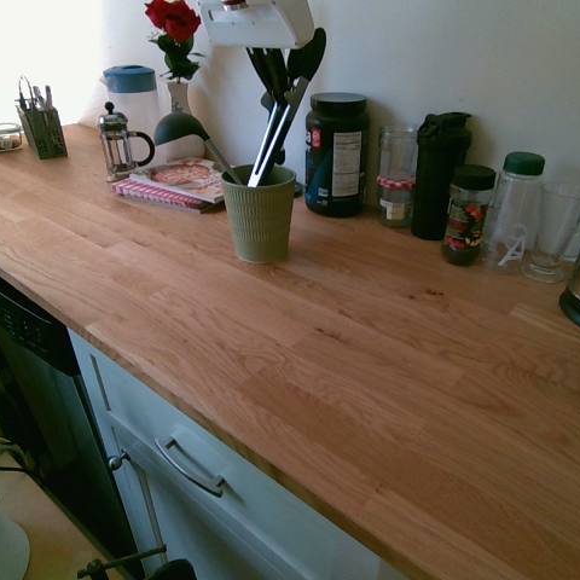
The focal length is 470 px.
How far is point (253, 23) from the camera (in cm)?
65.4
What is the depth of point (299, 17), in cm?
61.1
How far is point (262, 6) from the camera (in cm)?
62.3
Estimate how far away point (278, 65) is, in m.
0.71
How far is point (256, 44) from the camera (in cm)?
68.0
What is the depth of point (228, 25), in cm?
69.0
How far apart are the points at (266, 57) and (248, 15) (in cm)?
6.2
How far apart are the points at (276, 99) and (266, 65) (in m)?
0.06
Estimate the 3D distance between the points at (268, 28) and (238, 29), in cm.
6.6
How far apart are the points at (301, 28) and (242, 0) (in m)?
0.09
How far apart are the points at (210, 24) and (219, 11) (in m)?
0.04
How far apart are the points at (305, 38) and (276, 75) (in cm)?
10.0
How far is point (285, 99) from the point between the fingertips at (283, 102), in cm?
0.9
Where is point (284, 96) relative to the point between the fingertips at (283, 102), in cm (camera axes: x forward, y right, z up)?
-1.4, 0.3, 0.4
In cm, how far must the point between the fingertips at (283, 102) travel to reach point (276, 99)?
1.5
